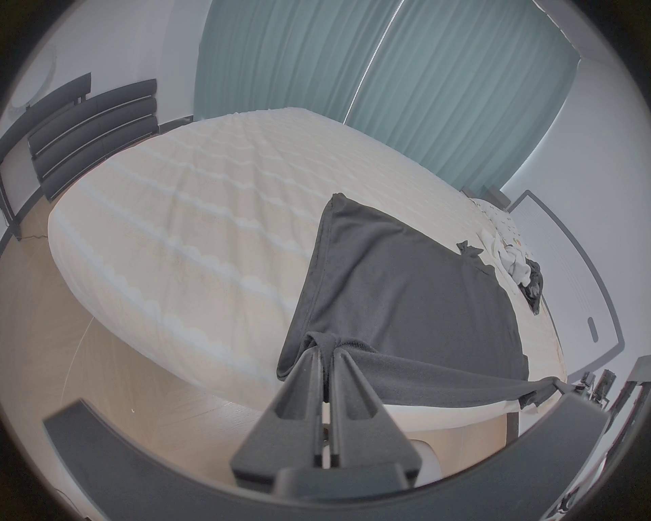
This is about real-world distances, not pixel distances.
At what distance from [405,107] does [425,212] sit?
1302mm

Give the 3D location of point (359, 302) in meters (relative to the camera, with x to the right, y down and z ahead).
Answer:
(0.043, 0.052, 0.216)

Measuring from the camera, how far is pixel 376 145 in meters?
0.943

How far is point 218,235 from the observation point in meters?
0.204

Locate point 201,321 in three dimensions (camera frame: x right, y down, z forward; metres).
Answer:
(-0.118, 0.058, 0.144)

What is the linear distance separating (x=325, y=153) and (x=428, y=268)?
1.479 ft

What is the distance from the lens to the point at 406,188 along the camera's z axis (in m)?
0.587

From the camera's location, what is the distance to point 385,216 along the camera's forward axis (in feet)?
1.165

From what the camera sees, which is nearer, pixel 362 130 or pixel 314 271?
pixel 314 271

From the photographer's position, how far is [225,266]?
18.5 cm

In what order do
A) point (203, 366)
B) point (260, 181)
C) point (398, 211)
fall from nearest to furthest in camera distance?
point (203, 366)
point (260, 181)
point (398, 211)

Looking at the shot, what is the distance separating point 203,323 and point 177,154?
0.375 m

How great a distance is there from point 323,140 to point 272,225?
0.544 metres

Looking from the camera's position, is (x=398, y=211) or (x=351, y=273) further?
(x=398, y=211)

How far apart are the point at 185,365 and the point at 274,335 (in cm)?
9.6

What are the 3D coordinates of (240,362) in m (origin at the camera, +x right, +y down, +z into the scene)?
(-0.077, 0.093, 0.139)

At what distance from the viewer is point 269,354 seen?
15.1 centimetres

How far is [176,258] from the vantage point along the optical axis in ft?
0.542

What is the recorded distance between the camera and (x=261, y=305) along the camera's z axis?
175mm

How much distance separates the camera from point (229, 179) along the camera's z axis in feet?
0.905

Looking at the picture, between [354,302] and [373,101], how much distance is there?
1.685 m

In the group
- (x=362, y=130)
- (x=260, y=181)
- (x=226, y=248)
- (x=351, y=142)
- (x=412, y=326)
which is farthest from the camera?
(x=362, y=130)

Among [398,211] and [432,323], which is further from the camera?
[398,211]
